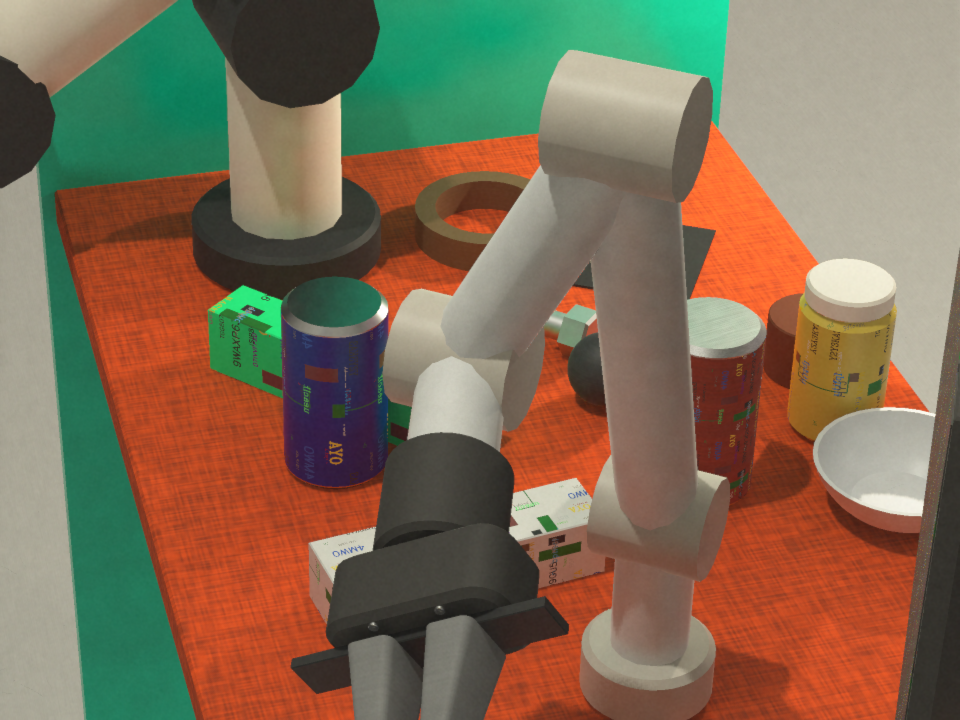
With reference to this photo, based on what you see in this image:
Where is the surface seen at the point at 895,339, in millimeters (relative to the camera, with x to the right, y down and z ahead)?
(528, -26, 3175)

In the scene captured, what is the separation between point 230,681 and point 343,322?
233mm

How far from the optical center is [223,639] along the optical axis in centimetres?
145.3

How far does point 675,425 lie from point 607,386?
0.042 meters

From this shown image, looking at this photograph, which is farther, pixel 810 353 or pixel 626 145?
pixel 810 353

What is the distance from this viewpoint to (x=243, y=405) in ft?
5.414

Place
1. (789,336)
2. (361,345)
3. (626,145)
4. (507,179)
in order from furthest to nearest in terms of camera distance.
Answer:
(507,179) → (789,336) → (361,345) → (626,145)

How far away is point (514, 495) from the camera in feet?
4.942

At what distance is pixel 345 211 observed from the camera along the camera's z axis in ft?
5.885

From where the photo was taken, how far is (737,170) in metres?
1.928

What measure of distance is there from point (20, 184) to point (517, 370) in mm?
2348

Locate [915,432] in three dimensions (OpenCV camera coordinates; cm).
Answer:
(27.9, 4.7, 160.2)

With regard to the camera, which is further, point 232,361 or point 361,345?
point 232,361

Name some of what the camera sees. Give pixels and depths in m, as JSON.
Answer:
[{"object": "jar", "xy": [841, 343], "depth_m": 1.576}, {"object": "can", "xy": [334, 382], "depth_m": 1.526}]

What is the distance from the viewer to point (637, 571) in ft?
4.449

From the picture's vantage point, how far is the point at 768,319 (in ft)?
5.505

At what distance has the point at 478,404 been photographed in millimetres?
1183

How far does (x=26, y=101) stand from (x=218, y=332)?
0.694ft
